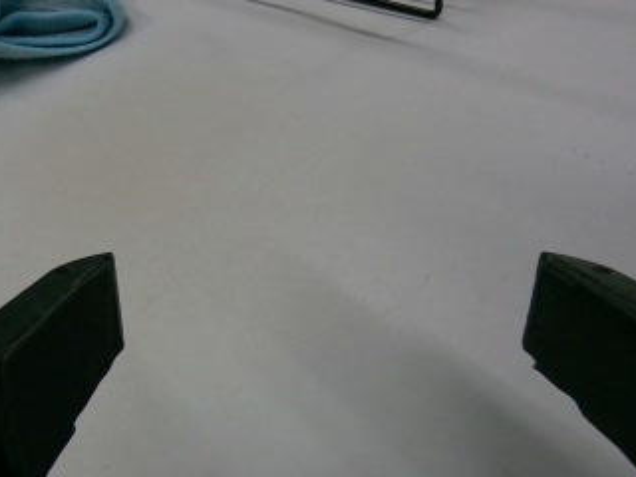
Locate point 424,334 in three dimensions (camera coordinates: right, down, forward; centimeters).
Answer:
(3.4, 3.1, 14.2)

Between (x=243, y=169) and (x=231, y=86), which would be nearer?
(x=243, y=169)

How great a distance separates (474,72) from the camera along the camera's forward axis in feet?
0.705

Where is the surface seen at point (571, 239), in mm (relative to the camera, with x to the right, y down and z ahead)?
(85, 0, 153)

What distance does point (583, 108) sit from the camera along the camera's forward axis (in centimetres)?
18.8

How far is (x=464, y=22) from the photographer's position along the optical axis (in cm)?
24.1

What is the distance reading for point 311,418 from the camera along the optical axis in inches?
5.21

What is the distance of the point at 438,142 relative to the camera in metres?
0.192

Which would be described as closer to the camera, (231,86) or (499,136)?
(499,136)

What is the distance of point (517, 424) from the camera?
0.402ft

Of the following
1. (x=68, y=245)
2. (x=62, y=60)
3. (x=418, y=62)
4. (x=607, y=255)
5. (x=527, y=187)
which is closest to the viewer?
(x=607, y=255)

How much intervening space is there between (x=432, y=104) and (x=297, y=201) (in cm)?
8.1

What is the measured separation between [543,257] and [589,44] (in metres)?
0.174

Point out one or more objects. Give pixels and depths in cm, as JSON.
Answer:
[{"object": "cloth", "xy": [30, 30], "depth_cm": 30.9}]

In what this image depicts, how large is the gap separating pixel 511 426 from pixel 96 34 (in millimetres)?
360

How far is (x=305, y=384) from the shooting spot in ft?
0.455

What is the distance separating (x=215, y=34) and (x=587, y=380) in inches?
11.49

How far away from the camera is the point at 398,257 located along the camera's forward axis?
0.161m
